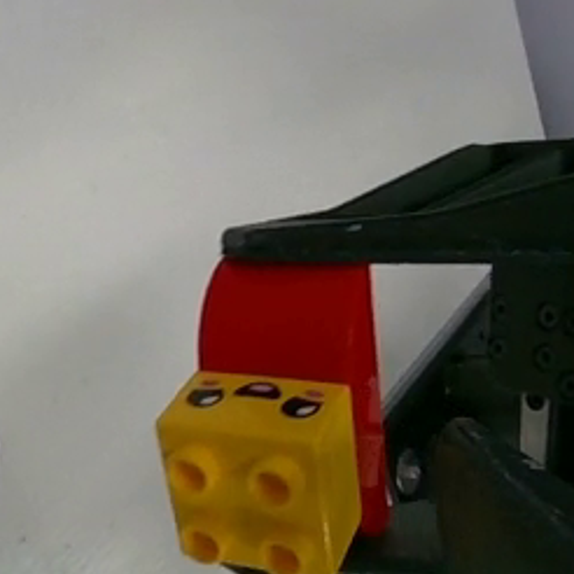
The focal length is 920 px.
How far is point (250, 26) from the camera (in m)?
0.477
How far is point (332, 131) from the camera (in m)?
0.532
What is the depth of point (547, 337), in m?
0.215
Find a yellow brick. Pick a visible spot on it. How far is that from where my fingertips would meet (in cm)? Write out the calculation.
Where the fingertips would meet: pixel (206, 435), depth ≈ 14.9 cm
Yellow brick: pixel (257, 446), depth ≈ 15.7 cm
Ahead = object depth − fingertip depth = 15.7 − 14.9 = 0.8 cm
Right of the fingertips ≈ 0.8 cm
Down from the fingertips ≈ 0.3 cm
Distance = √(ahead² + right² + down²) = √(0.8² + 0.8² + 0.3²) = 1.2 cm
